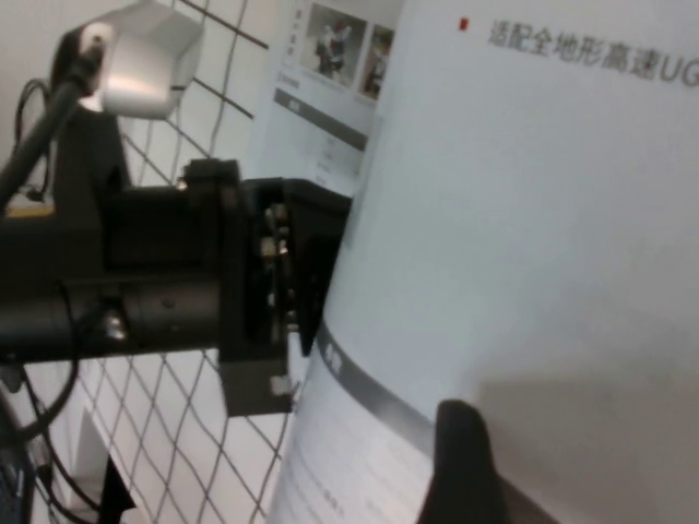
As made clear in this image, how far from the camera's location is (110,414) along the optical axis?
553 millimetres

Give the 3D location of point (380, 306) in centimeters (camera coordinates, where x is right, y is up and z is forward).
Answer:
(0.8, -0.7, 15.0)

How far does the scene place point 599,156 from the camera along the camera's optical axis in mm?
113

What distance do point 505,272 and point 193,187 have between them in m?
0.136

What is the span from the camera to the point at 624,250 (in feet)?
0.364

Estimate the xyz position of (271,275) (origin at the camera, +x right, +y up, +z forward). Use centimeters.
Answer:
(-2.6, 0.0, 22.5)

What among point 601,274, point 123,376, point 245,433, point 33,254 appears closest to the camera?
point 601,274

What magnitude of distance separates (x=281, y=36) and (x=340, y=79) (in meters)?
0.058

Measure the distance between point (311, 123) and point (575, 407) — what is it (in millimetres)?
239

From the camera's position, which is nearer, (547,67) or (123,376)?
(547,67)

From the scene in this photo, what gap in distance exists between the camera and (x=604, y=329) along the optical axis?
0.374ft

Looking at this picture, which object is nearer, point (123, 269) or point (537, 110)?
point (537, 110)

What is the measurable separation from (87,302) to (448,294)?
141 mm

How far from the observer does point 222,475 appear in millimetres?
412

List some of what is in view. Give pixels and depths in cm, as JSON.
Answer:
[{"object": "page", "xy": [547, 217], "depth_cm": 12.0}]

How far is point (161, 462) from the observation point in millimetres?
480

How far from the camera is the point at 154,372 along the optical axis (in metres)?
0.484

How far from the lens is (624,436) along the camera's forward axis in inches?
4.48
